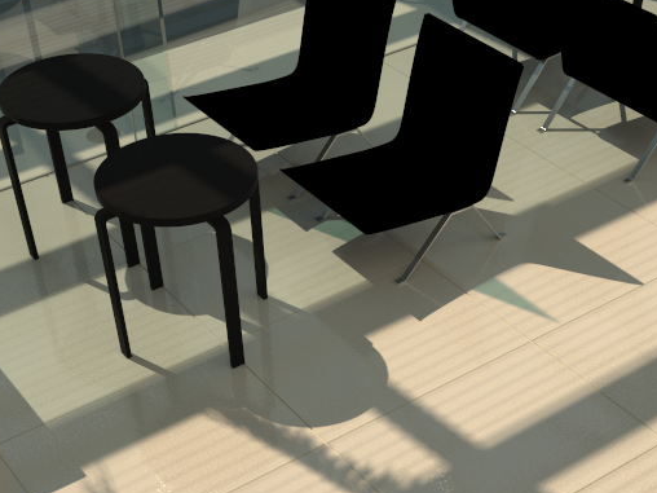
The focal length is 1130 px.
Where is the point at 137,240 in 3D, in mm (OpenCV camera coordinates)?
(-970, -25, 5929)

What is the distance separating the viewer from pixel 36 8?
608 cm

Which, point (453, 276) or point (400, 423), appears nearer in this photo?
point (400, 423)

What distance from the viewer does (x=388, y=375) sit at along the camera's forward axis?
4.99m

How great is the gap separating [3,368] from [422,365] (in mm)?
1880

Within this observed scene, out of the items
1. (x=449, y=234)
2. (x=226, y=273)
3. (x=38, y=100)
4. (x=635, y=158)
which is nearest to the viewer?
(x=226, y=273)

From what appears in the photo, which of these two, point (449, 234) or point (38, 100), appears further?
point (449, 234)

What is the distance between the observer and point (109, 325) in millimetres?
5340

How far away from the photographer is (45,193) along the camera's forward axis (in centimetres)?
632

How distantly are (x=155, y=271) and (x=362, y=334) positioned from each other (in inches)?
41.6

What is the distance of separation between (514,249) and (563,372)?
96 cm

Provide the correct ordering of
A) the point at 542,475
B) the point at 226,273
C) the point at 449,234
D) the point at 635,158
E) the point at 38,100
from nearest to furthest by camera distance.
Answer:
the point at 542,475, the point at 226,273, the point at 38,100, the point at 449,234, the point at 635,158

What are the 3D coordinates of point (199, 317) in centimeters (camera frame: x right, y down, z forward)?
(-60, 33, 537)

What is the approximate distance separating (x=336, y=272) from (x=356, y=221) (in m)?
0.37

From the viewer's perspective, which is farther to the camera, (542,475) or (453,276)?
(453,276)

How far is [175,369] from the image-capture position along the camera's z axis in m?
5.06

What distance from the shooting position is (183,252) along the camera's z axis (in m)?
5.82

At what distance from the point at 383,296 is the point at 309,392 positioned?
0.77 metres

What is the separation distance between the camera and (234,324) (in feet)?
16.2

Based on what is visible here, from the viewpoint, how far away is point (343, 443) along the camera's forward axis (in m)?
4.63

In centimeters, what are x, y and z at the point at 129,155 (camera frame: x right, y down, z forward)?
(-84, -37, 504)

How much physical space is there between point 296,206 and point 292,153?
0.54m

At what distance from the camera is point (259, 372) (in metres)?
5.03
